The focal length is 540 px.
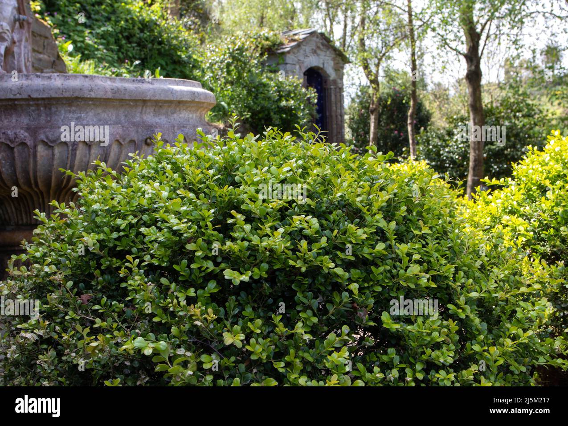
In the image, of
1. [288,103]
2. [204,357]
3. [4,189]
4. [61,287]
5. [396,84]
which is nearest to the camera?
[204,357]

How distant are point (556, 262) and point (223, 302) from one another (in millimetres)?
2221

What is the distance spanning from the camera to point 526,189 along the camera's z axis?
3518mm

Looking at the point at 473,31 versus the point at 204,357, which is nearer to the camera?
the point at 204,357

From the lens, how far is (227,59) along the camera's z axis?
1202 centimetres

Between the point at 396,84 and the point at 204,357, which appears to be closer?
the point at 204,357

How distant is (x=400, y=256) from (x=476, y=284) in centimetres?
35

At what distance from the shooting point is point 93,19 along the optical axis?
413 inches

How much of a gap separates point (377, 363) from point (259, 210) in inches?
26.0

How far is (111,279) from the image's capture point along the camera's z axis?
2.01m

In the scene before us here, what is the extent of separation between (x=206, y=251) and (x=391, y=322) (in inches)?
26.2

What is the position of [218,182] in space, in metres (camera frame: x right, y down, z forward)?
(-0.26, -0.12, 2.15)

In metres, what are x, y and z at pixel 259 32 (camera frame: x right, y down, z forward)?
(-0.63, -4.57, 13.81)

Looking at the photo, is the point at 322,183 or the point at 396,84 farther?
the point at 396,84

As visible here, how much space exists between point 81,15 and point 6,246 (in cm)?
703

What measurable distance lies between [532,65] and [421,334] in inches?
403

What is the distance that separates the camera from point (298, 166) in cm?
216

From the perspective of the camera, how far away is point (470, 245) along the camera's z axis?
85.8 inches

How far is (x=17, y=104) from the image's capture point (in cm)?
360

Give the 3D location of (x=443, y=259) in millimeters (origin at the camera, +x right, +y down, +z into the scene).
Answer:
(594, 173, 2023)

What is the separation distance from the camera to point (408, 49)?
14001mm

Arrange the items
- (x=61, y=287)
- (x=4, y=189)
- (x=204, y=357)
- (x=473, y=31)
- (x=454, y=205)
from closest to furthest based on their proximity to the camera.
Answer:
(x=204, y=357), (x=61, y=287), (x=454, y=205), (x=4, y=189), (x=473, y=31)

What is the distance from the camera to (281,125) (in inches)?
465
